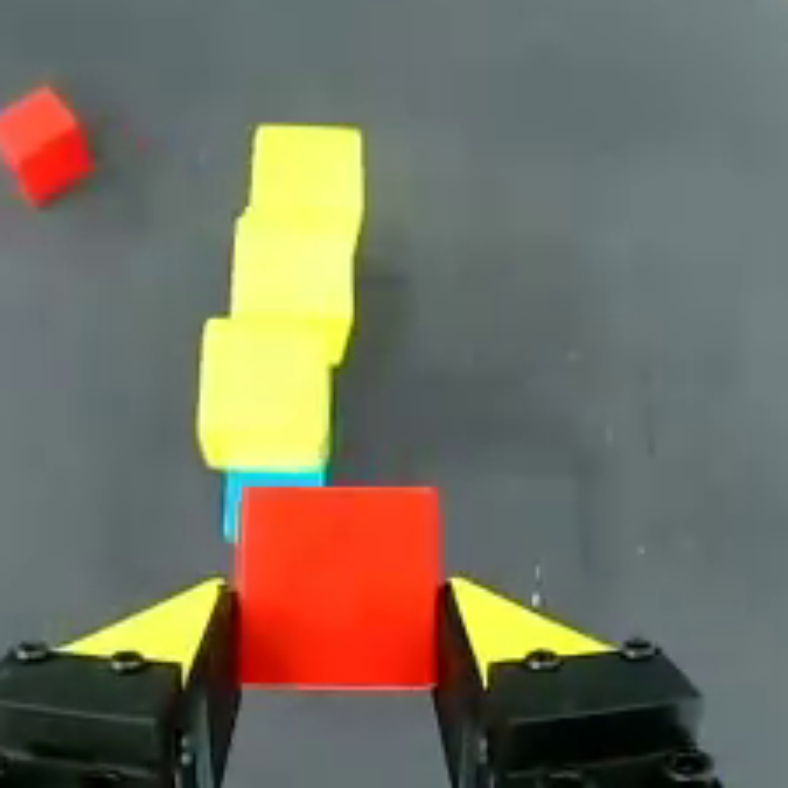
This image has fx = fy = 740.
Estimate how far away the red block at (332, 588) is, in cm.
11.3
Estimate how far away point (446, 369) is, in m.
0.27
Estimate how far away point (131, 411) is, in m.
0.25
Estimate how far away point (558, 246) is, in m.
0.30
